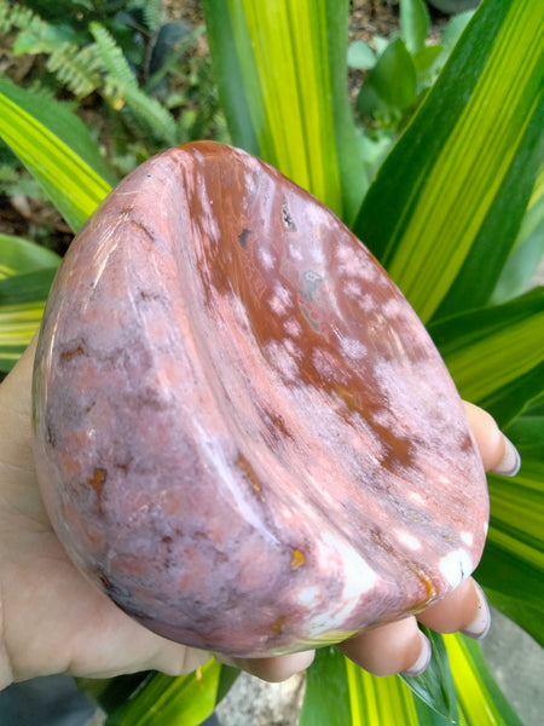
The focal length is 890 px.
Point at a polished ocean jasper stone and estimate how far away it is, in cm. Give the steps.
Location: (248, 415)
Edges: (121, 183), (360, 626)
Size in the image = √((360 - 121)² + (626 - 183)²) = 503 px
Physical size ≈ 11.4 cm
Distance = focal length · physical size / size in the image = 890 · 11.4 / 503 = 20.2 cm
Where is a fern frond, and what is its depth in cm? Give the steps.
Location: (129, 88)
Edges: (91, 23), (169, 143)
Size in the image = √((169 - 91)² + (143 - 23)²) = 143 px
Physical size ≈ 9.1 cm
Distance = focal length · physical size / size in the image = 890 · 9.1 / 143 = 56.6 cm
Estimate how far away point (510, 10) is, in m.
0.310
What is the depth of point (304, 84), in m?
0.348
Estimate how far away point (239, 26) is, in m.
0.337
